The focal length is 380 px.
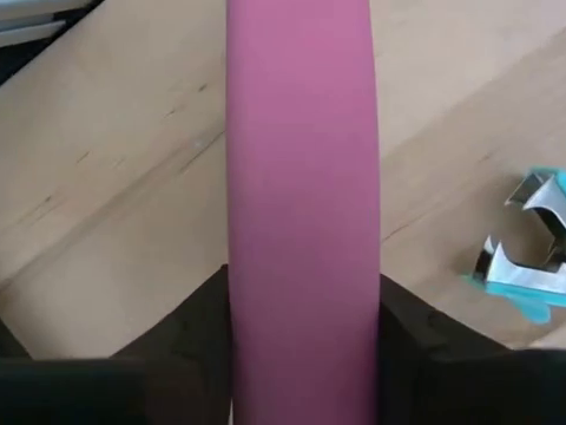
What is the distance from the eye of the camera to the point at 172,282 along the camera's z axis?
6.00 inches

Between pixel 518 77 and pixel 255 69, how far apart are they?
4.83 inches

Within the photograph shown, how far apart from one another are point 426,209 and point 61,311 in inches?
6.07

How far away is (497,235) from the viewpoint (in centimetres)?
15.7

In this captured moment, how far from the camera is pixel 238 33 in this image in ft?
0.265

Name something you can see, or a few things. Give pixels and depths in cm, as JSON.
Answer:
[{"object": "pink stapler", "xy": [296, 201], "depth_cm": 7.9}]

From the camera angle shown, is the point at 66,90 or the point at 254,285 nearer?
the point at 254,285

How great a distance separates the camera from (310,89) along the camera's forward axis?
0.263 ft

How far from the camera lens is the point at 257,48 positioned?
80mm

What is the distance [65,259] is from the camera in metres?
0.149

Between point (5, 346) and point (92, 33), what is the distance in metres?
0.126

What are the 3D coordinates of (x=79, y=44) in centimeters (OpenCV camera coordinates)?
(-7.9, -6.5, 14.1)

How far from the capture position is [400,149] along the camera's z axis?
0.501ft

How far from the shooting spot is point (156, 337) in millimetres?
62

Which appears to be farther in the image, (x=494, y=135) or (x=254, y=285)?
(x=494, y=135)

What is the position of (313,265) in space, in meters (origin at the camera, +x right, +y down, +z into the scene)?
(0.006, 0.011, 0.078)
